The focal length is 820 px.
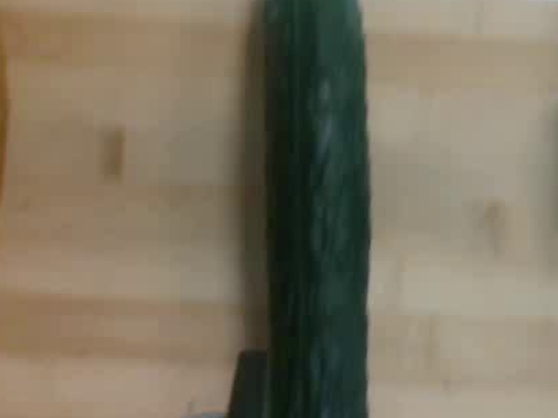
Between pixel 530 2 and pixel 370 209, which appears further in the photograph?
pixel 530 2

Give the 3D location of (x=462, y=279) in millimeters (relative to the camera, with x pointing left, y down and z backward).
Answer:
(-72, 28, -317)

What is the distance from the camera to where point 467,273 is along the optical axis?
0.317 metres

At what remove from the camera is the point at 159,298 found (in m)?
0.316

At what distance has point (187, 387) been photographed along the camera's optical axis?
1.009ft

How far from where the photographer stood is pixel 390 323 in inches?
12.32

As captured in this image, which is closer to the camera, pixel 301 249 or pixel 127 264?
pixel 301 249

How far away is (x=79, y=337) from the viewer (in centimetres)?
31.3

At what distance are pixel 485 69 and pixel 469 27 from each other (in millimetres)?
20

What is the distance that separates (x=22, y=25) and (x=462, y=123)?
184 mm

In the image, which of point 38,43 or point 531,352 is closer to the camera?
point 531,352

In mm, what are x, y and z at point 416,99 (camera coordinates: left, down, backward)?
(-56, -45, -334)

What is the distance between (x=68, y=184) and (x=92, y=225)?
1.9 cm

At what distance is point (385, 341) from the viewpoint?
311 mm

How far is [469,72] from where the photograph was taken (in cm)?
33.8

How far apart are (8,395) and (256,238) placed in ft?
0.356

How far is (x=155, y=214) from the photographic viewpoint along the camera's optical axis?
0.324 m

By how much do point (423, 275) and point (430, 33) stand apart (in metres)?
0.103

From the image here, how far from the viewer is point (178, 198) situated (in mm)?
326

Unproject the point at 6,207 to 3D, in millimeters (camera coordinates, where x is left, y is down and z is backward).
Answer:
(106, 0, -326)

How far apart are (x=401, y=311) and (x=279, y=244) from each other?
0.192 ft
